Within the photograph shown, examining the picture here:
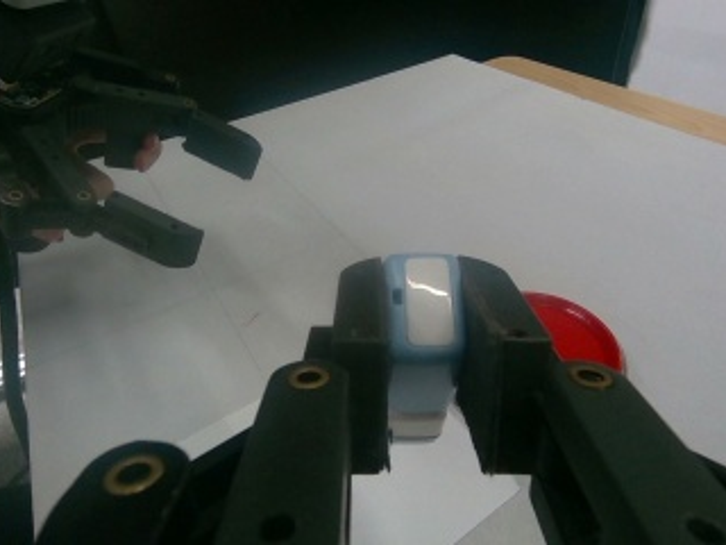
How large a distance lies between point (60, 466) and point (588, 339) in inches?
9.80

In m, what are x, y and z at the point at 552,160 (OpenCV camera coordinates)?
(0.150, -0.089, 0.387)

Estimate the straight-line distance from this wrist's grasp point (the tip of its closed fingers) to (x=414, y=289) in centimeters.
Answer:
2.0

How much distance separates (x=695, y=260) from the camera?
0.925 feet

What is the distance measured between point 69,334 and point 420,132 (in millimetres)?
318

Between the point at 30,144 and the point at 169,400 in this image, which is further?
the point at 169,400

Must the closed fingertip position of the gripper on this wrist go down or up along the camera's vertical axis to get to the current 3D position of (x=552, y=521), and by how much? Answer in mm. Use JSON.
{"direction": "down", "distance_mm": 29}

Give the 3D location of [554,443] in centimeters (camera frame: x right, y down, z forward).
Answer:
(2.7, 2.4, 6.8)

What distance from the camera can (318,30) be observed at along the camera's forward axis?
1.067m

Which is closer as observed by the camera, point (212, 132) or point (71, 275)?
point (212, 132)

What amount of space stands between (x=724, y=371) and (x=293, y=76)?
1069 mm

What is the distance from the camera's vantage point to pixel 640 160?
373mm

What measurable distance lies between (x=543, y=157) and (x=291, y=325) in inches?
9.84

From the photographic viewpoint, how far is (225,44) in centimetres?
105.2

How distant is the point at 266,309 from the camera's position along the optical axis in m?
0.289

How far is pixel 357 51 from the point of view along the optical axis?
110.6 centimetres

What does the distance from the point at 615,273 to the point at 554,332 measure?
7.6cm

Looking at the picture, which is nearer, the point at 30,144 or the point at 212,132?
the point at 30,144

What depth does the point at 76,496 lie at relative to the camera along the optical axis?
53 mm

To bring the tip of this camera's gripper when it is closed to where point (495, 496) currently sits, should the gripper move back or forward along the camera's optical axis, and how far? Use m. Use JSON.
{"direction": "forward", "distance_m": 0.080}

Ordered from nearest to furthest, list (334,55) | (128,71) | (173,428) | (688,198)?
(173,428) → (128,71) → (688,198) → (334,55)

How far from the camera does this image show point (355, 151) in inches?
16.96

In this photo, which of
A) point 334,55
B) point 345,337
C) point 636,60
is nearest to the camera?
point 345,337

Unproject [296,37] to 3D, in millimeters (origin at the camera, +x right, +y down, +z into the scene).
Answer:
(-145, -509, 1068)

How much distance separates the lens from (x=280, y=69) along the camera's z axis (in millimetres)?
1102

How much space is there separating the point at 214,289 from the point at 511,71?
46.9 cm

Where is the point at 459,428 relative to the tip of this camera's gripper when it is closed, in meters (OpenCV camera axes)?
(0.031, 0.062, 0.105)
